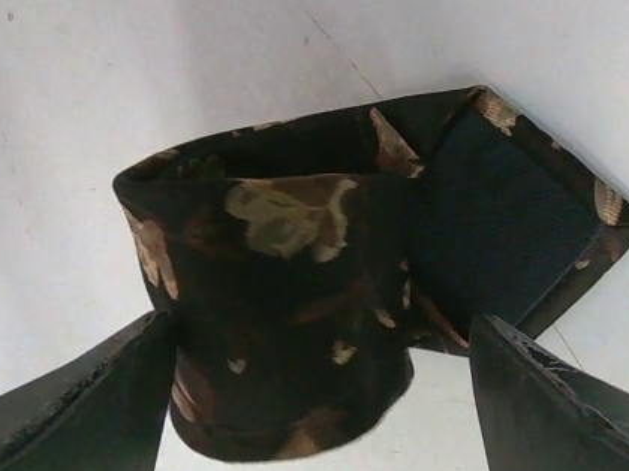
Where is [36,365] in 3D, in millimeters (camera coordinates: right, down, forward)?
(-147, 69, 341)

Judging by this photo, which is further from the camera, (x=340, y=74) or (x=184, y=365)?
(x=340, y=74)

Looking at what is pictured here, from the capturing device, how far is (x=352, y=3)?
0.649 ft

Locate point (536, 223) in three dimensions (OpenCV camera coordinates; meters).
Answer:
(0.060, -0.003, 0.172)

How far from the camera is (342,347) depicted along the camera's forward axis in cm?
15.3

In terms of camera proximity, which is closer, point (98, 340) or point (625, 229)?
point (625, 229)

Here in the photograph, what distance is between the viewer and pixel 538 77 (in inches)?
6.78

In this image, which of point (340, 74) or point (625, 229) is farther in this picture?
point (340, 74)

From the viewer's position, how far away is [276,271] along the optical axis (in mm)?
144

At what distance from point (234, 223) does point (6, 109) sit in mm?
219

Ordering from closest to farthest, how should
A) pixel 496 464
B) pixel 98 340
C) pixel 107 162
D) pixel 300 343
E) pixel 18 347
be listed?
pixel 496 464 < pixel 300 343 < pixel 107 162 < pixel 98 340 < pixel 18 347

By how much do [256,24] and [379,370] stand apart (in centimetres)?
12.5

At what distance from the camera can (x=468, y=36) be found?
0.591 ft

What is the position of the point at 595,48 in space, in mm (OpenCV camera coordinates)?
(72, -48, 163)

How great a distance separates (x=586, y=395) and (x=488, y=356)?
0.039 meters

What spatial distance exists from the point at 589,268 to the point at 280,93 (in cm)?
11.3

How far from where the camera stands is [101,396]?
10.2 centimetres

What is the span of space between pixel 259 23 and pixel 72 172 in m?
0.123

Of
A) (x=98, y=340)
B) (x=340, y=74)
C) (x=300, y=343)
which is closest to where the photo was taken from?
(x=300, y=343)

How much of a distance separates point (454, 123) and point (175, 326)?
0.093 meters

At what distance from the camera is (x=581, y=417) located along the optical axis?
85 millimetres

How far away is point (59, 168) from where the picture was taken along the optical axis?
11.61 inches

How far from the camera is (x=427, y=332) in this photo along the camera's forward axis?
19.9 cm
